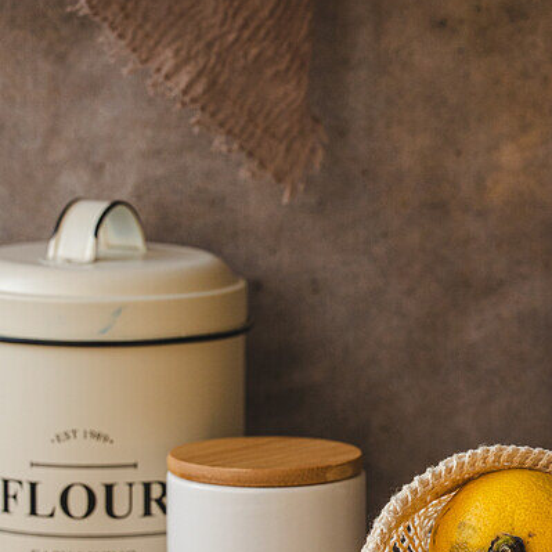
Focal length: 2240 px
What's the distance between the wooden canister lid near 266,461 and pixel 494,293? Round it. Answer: Roughly 0.21 m.
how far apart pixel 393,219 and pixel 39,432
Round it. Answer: Roughly 0.22 m.
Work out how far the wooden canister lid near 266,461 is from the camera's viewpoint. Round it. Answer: Roughly 0.92 m.
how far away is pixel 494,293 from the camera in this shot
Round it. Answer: Roughly 1.09 m.
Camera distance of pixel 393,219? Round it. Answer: Roughly 1.08 m.
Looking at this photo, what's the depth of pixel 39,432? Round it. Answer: Roughly 0.95 m.
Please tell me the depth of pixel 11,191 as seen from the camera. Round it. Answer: Roughly 1.06 m.
